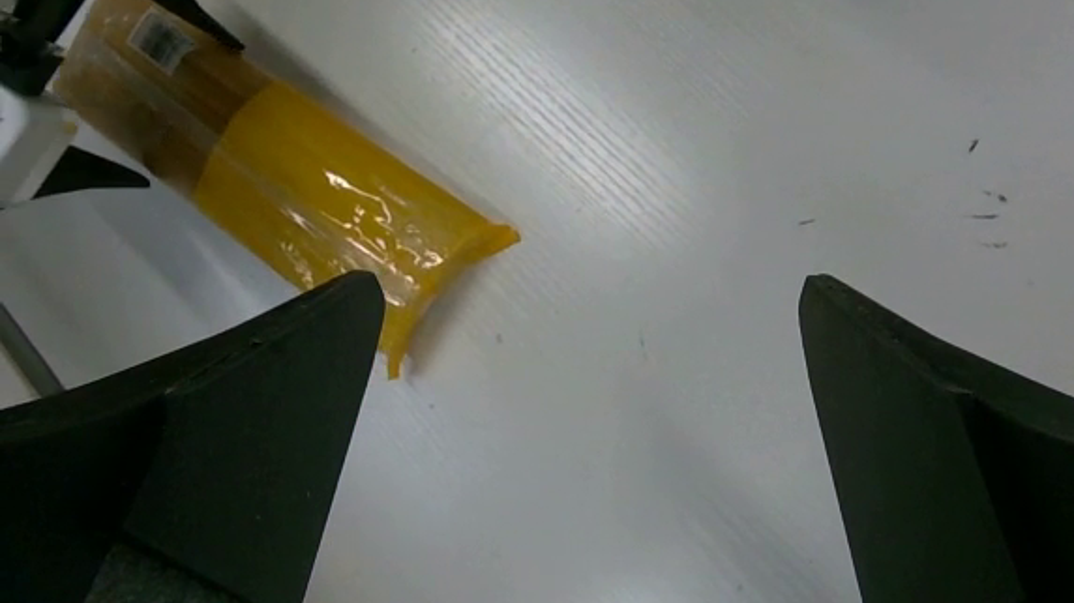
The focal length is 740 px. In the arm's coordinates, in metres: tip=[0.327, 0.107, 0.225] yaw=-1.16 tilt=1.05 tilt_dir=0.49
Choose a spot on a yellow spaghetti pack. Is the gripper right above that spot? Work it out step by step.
Yellow spaghetti pack: pixel (272, 167)
Going straight down, the gripper lands at: (671, 311)
Error right in the image ≈ -0.197 m
Error up in the image ≈ 0.072 m
Image right, in the arm's axes = (cos(yaw), sin(yaw)) = (cos(-1.16), sin(-1.16)) = (0.399, -0.917)
Image up, in the arm's axes = (-sin(yaw), cos(yaw)) = (0.917, 0.399)
Move = error right × image right + error up × image up = -0.197 × (0.399, -0.917) + 0.072 × (0.917, 0.399) = (-0.013, 0.209) m
Target = tip + move = (0.327, 0.107) + (-0.013, 0.209) = (0.314, 0.316) m
Distance to move = √((-0.013)² + 0.209²) = 0.209 m
Lined up (within 0.02 m)? 0.209 ≥ 0.02, so no
